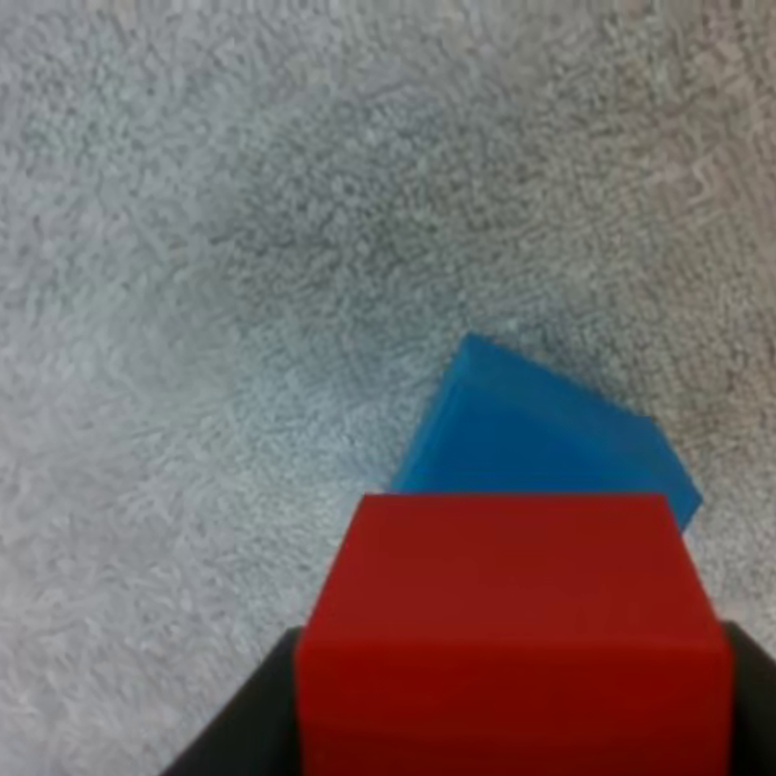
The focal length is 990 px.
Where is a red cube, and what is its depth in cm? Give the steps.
Location: (527, 638)
Endpoints: (303, 637), (724, 637)
Size in pixels = 724 - 303 = 421 px
True size ~ 3.7 cm
Depth = focal length * true size / size in pixels = 990 * 3.7 / 421 = 8.7 cm
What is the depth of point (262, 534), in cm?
19.8
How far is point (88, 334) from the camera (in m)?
0.185
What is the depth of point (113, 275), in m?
0.182
